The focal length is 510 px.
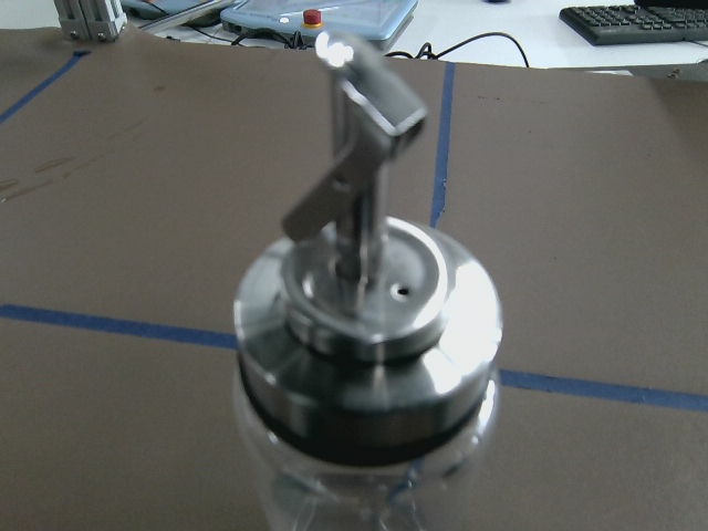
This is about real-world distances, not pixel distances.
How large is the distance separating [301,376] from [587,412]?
8.61 inches

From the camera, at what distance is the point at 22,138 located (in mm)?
440

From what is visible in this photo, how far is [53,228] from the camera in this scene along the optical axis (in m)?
0.359

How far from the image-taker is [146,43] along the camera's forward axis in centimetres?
58.7

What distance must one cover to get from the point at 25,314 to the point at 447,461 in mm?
291

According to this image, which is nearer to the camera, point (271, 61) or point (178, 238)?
point (178, 238)

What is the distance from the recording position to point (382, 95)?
7.8 centimetres

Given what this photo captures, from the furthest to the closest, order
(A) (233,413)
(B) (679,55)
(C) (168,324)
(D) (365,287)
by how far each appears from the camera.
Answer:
1. (B) (679,55)
2. (C) (168,324)
3. (A) (233,413)
4. (D) (365,287)

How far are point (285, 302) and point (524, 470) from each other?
0.192 meters

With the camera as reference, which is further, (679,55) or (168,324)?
(679,55)

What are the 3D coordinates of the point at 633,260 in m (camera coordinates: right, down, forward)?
(0.188, -0.002, 0.346)

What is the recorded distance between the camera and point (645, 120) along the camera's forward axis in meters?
0.482

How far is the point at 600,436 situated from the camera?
0.837ft

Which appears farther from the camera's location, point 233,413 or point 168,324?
point 168,324

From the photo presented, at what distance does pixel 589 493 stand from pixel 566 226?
0.195 meters

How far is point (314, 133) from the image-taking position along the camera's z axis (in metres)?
0.455

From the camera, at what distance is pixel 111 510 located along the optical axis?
0.227 meters

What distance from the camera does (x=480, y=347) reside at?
10.1 centimetres

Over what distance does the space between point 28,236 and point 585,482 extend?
373 mm

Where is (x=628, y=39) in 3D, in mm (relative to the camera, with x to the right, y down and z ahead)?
(460, -378, 857)

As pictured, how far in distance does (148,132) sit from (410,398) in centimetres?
42.9

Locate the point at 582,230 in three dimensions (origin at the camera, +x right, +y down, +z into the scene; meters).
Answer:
(0.163, -0.024, 0.367)

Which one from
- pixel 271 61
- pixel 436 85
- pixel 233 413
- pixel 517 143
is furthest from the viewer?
pixel 271 61
